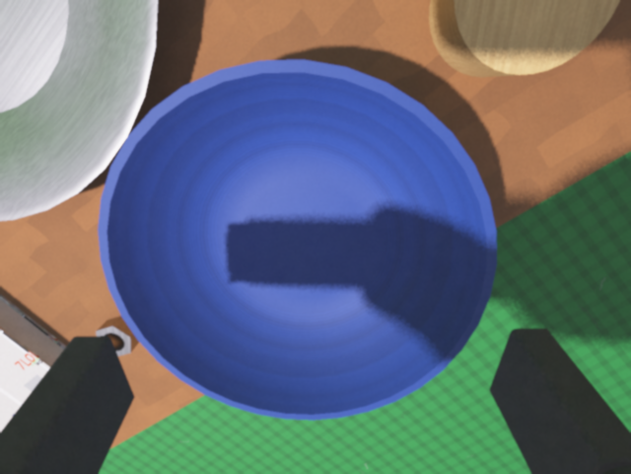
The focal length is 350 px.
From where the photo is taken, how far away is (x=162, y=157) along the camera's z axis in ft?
0.375

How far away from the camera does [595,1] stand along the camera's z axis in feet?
0.290

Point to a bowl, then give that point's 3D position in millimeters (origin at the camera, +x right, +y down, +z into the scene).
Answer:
(297,239), at (-7, 1, 144)

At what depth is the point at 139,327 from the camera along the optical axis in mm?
130

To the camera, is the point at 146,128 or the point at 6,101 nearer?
the point at 146,128

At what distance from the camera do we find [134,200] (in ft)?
0.388

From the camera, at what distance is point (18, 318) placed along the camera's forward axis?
17.1 centimetres

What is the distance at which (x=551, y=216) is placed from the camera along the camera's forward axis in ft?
0.454

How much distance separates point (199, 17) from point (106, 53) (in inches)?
1.27

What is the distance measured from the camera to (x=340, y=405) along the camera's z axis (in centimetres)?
14.1

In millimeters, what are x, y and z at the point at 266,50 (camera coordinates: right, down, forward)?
(-17, -64, 122)

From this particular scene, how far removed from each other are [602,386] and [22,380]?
280 millimetres

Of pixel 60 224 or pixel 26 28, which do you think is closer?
pixel 26 28

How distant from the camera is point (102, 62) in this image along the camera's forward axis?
0.377 feet

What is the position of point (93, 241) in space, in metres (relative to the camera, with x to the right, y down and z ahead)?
(-0.097, 0.002, 0.155)

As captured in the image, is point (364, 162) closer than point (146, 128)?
No

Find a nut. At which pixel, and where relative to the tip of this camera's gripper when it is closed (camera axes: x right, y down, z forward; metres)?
[120, 330], offset (-0.089, 0.007, 0.064)

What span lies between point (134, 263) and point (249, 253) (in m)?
0.043

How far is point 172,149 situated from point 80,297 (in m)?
0.101
